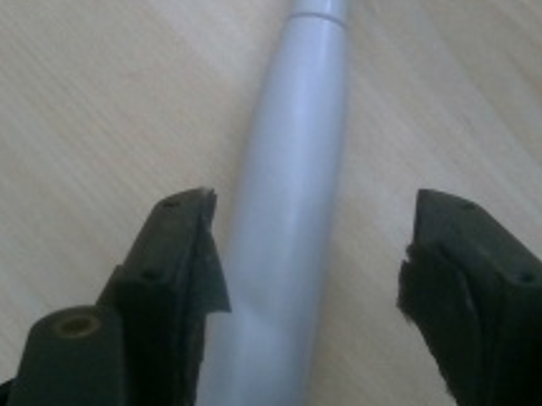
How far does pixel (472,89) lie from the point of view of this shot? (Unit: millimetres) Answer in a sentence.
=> That's 156 mm.
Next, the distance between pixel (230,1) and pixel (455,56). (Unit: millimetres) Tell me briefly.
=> About 66 mm.
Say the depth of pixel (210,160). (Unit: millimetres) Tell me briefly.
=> 153 mm from the camera.
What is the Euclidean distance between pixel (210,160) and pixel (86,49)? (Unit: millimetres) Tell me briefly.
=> Best guess: 48 mm.
